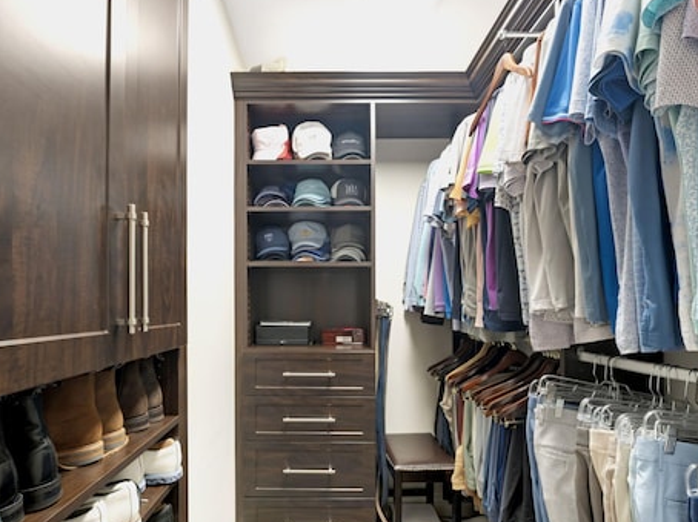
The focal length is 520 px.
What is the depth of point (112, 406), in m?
0.983
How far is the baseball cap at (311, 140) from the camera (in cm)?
232.6
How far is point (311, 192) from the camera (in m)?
2.385
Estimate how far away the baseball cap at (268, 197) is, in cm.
238.7
